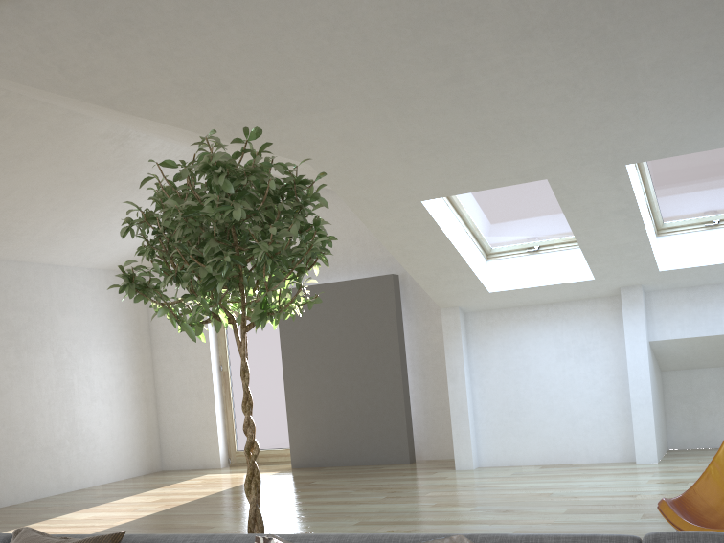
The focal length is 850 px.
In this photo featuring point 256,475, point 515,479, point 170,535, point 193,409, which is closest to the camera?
point 170,535

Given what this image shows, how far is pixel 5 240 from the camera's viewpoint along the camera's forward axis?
9.43 meters

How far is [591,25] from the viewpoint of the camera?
5174mm

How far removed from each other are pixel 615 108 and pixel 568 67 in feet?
1.79

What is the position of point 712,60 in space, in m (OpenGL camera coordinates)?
(2.14, 1.28, -5.36)

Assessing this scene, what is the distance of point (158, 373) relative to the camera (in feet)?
38.7

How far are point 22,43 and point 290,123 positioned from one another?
5.94 feet

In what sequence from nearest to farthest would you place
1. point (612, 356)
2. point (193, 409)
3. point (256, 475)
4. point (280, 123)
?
point (256, 475)
point (280, 123)
point (612, 356)
point (193, 409)

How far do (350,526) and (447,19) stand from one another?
11.6ft

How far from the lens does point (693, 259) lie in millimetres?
7768

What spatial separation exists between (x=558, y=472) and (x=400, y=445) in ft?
7.82

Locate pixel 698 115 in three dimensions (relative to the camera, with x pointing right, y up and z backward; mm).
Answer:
(2259, 1038, -5832)

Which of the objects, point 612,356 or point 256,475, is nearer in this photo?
point 256,475

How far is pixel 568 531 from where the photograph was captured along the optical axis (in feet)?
17.2

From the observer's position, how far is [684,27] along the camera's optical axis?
202 inches

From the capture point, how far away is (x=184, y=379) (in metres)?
11.6

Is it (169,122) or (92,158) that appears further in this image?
(92,158)

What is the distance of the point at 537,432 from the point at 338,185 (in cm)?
351

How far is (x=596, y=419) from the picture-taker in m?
8.40

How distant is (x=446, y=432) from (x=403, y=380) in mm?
809

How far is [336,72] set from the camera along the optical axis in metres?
5.73

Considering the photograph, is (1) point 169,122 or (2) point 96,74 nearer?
(2) point 96,74

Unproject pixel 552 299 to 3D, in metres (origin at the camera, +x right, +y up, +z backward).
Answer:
(1.92, -0.28, -8.60)
